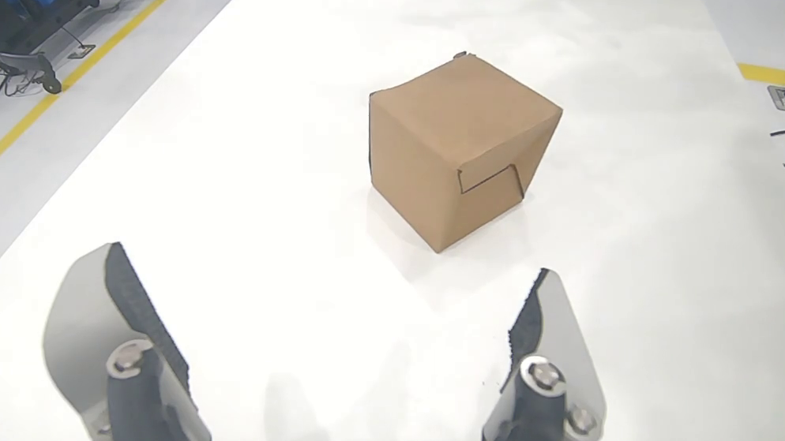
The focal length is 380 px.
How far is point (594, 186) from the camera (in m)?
0.280
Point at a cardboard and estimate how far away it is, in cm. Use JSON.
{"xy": [459, 140], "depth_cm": 21.0}
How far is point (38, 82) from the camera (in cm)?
172.3
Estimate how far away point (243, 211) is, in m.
0.297
